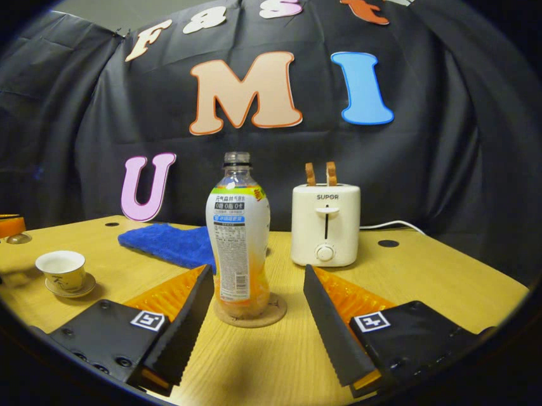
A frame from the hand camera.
the bottle width (real) (millimeters) = 56
the coaster at x=273, y=313 vs the white toaster nearer = coaster
the blue towel camera depth (millimeters) = 382
